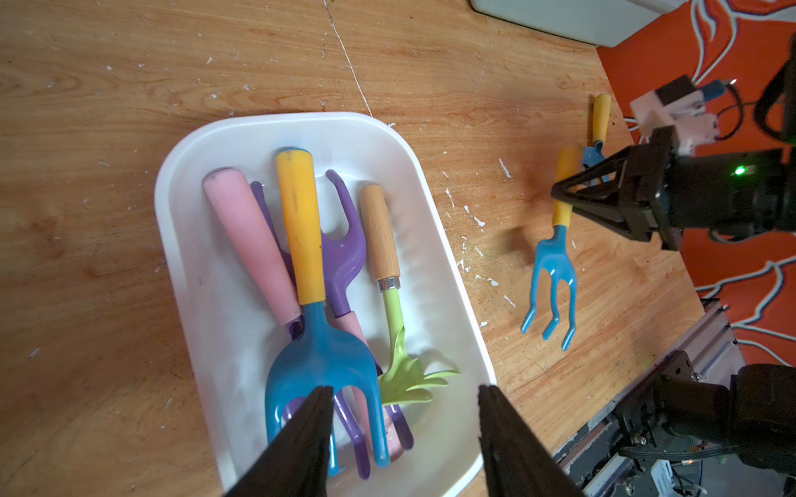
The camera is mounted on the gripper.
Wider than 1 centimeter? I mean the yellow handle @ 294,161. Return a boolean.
True

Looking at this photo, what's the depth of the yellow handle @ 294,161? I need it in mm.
I'd say 193 millimeters.

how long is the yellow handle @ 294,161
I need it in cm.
About 10.0 centimeters.

